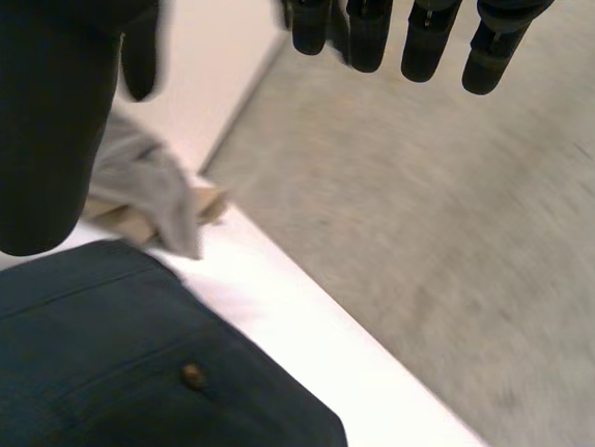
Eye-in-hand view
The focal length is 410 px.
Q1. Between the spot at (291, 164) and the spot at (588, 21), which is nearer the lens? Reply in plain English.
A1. I'd say the spot at (588, 21).

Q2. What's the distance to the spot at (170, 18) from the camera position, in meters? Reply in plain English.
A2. 0.733 metres from the camera.

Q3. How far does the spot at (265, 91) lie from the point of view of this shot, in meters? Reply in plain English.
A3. I'd estimate 0.940 metres.

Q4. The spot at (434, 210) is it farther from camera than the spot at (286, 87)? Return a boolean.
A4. false

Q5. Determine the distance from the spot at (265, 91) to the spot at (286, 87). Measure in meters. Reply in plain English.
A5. That's roughly 0.058 metres.

